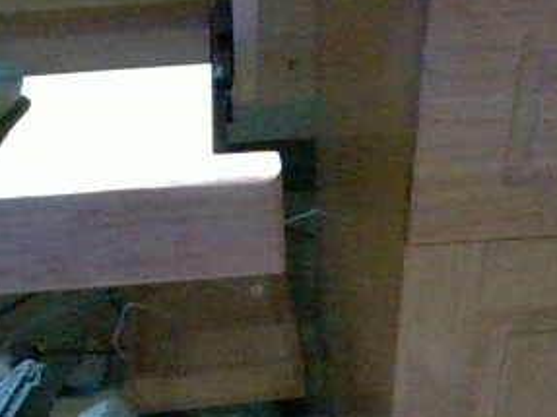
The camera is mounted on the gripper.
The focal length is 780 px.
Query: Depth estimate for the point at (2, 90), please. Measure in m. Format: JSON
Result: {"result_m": 0.37}
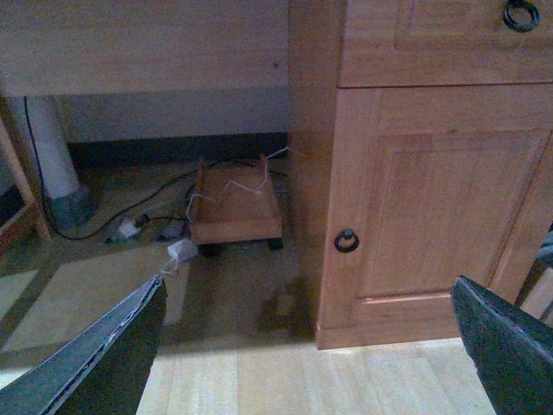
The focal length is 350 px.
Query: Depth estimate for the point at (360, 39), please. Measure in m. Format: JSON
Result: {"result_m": 0.42}
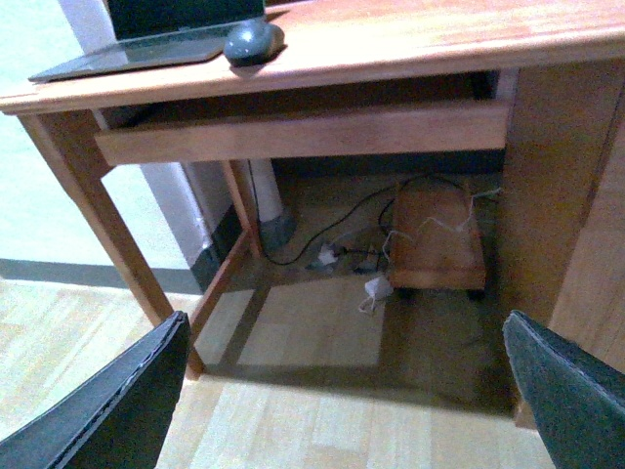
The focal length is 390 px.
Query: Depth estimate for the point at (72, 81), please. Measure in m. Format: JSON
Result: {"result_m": 0.54}
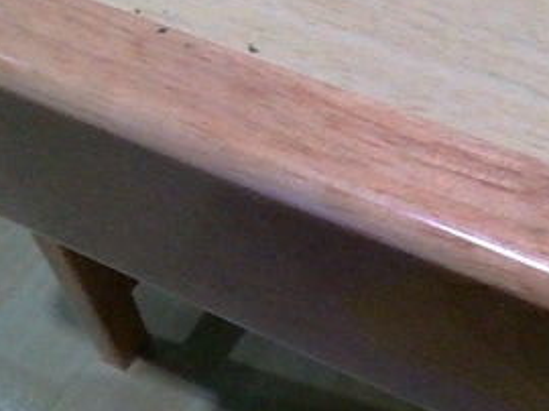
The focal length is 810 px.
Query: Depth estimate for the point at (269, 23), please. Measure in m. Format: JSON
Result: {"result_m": 0.16}
